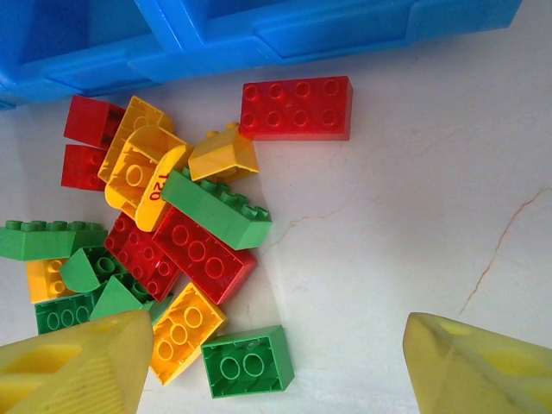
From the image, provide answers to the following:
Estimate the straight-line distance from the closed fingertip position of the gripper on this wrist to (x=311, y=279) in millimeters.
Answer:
113

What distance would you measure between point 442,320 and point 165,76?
200 millimetres

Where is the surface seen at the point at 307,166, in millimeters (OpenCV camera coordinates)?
(20, -25, 208)

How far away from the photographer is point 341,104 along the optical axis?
7.16 inches

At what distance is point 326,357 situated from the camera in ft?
0.652

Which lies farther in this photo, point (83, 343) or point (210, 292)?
point (210, 292)

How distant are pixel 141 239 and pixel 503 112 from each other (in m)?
0.225

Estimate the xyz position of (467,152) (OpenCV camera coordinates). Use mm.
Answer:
(101, -29, 175)

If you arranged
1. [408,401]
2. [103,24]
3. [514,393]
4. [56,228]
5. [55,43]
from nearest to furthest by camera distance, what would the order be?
1. [514,393]
2. [408,401]
3. [56,228]
4. [55,43]
5. [103,24]

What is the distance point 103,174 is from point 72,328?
18.7 cm

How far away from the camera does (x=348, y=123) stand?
18.9cm

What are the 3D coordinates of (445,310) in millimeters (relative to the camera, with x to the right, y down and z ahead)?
(90, 54, 176)

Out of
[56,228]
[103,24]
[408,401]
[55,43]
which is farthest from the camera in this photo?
[103,24]

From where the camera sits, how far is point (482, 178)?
0.172 meters

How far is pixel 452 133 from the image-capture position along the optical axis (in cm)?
17.8

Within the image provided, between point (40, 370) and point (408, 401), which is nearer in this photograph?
point (40, 370)

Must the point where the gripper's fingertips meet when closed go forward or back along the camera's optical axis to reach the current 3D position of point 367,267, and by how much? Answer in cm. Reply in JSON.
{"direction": "forward", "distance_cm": 9.8}

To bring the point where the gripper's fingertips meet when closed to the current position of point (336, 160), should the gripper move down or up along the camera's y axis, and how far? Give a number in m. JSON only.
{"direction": "up", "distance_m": 0.061}

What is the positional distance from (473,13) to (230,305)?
7.98 inches

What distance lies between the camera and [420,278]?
0.182 m

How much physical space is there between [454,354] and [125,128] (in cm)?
23.6

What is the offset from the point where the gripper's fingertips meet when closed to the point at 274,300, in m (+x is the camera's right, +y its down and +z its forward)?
(-0.001, 0.025, 0.119)

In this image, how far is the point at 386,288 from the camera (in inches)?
7.40

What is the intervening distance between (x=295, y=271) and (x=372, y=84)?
0.119m

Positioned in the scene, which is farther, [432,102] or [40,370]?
[432,102]

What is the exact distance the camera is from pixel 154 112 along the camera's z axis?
0.227 meters

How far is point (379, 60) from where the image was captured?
0.194 meters
